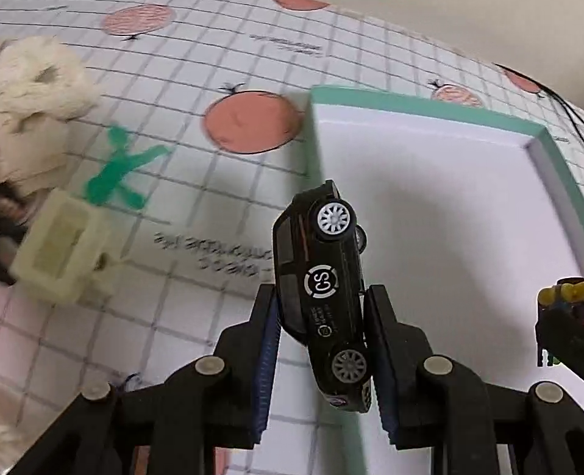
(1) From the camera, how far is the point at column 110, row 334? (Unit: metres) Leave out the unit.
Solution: 0.170
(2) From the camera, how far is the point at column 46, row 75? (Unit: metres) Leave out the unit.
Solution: 0.198
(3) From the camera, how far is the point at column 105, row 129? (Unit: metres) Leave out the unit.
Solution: 0.228
